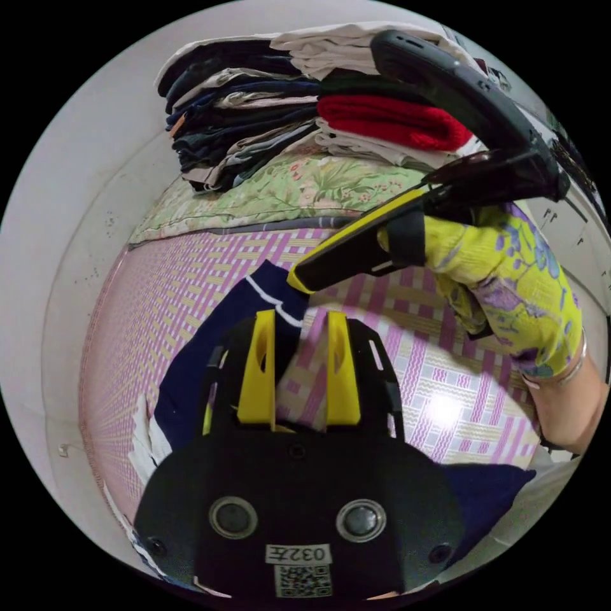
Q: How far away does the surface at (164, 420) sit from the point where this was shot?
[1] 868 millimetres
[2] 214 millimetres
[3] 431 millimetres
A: [2] 214 millimetres
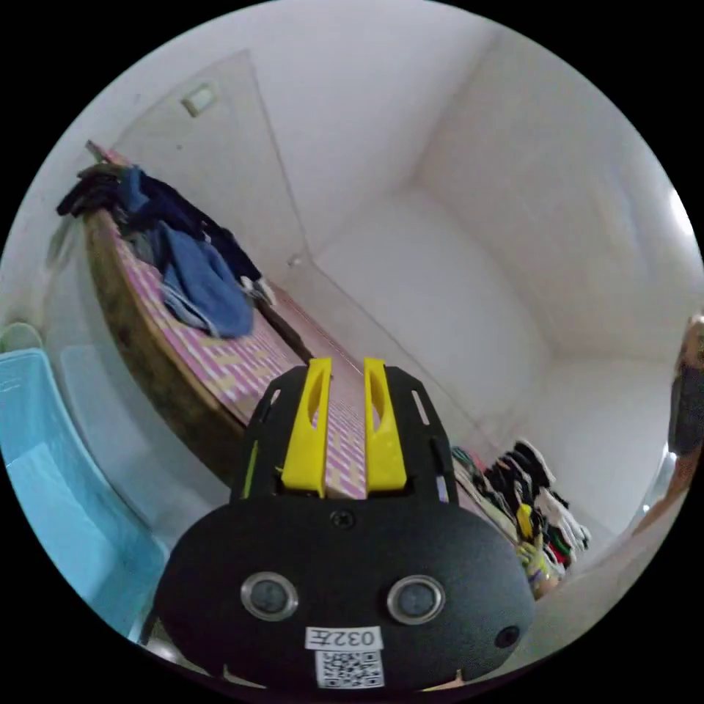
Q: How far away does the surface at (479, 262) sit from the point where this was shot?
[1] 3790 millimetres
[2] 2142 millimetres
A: [2] 2142 millimetres
